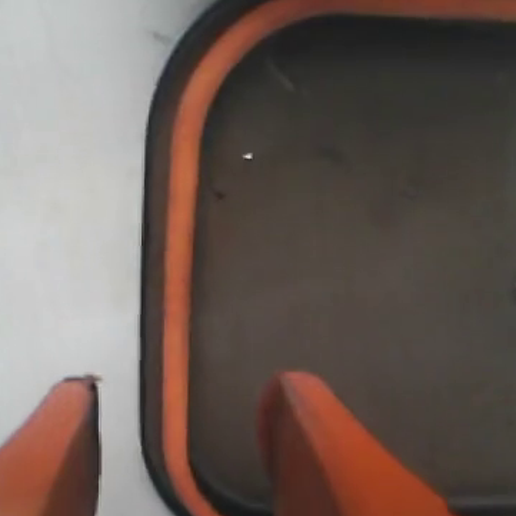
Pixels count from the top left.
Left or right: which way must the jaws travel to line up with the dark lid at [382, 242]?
right
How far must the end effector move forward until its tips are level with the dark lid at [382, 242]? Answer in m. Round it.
0.07
